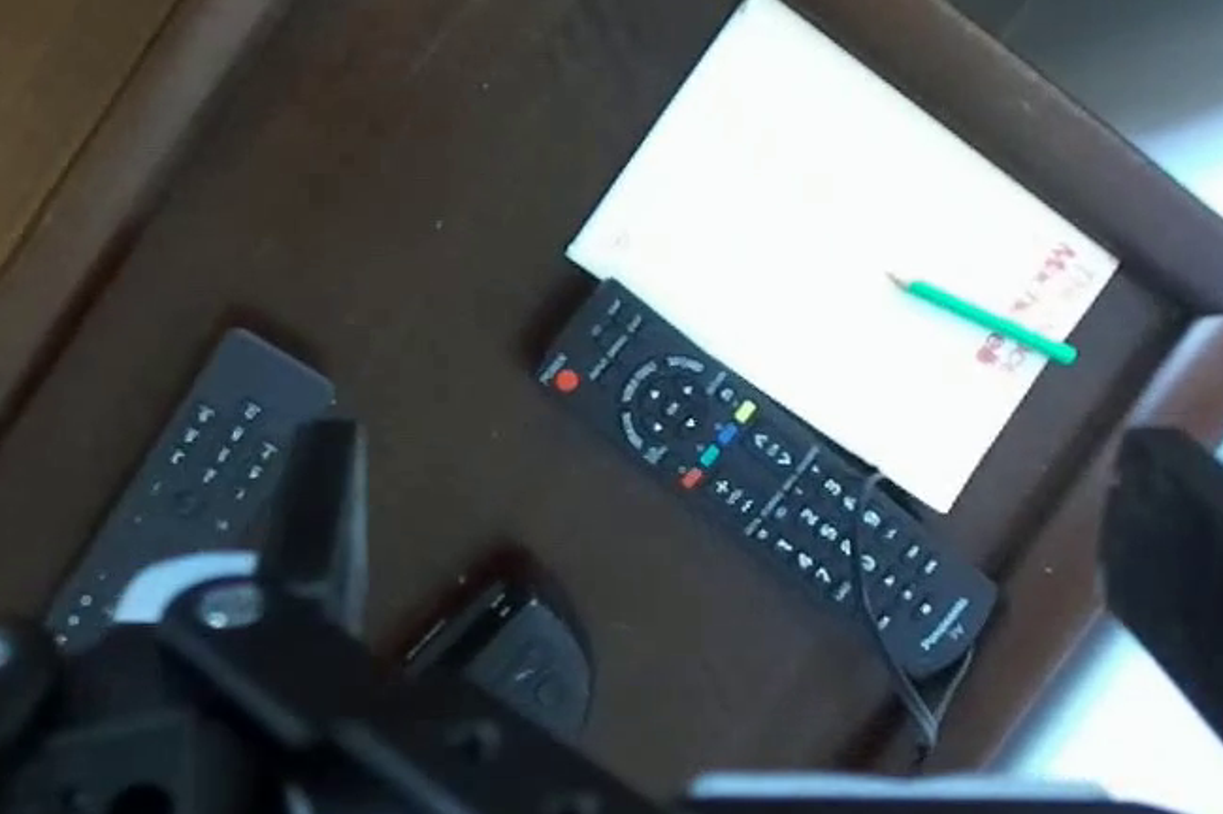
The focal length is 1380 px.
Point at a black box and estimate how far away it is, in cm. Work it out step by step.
Pixel: (545, 660)
Opposite edges: (444, 618), (591, 677)
Apparent size = sqrt((591 - 444)^2 + (677 - 618)^2) = 158 px
Physical size ≈ 6.0 cm
Depth = focal length * physical size / apparent size = 1380 * 6.0 / 158 = 52.4 cm
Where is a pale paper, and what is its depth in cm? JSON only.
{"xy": [764, 176], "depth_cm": 53.1}
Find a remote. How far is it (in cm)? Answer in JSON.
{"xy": [769, 481], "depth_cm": 53.7}
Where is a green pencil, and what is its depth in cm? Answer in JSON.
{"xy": [986, 321], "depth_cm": 54.5}
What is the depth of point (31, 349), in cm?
49.8
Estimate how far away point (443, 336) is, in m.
0.53
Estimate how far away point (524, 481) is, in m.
0.54
